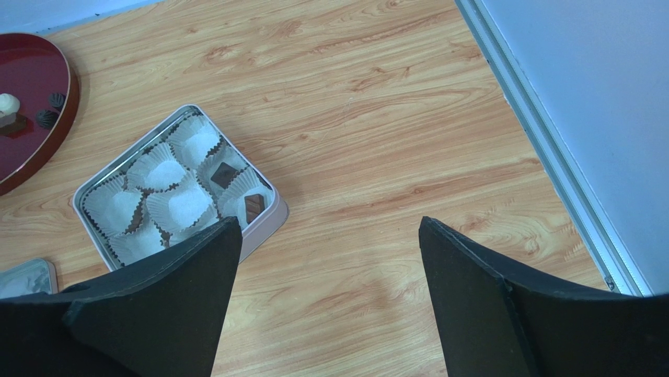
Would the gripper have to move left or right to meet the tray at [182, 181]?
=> left
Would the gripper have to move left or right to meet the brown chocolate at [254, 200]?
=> left
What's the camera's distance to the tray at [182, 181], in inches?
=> about 15.8 in
